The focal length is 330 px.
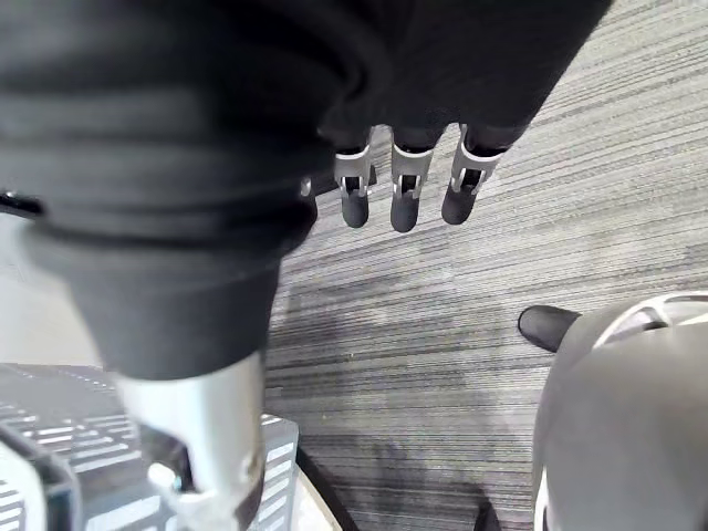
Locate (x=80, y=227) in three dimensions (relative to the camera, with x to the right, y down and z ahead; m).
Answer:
(-0.042, -0.008, 0.052)

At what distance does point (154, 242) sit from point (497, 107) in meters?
0.082

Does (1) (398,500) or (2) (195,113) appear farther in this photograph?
(1) (398,500)

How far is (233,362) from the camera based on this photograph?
0.066 meters

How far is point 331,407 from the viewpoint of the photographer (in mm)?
656

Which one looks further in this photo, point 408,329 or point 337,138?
point 408,329

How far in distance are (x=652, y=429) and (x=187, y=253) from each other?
108mm

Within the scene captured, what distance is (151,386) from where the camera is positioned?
0.062m

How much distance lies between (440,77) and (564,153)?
627 millimetres

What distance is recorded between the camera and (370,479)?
614mm

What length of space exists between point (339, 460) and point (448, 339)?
0.314m

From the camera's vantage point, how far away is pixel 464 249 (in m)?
0.607

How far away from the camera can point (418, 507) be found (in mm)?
581

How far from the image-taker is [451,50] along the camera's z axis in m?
0.065

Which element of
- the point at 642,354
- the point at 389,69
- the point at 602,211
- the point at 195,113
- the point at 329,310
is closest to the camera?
the point at 195,113

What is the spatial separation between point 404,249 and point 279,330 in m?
0.318

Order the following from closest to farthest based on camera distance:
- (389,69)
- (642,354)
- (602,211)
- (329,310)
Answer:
1. (389,69)
2. (642,354)
3. (602,211)
4. (329,310)

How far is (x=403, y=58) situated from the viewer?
0.065 m

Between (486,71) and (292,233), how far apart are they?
0.180ft

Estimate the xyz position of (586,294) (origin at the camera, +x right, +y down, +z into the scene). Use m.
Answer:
(0.380, 0.027, 0.526)

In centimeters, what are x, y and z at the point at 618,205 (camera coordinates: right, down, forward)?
(43.2, -11.5, 52.6)

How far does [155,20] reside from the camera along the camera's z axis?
0.133 ft

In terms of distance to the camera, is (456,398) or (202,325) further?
(456,398)
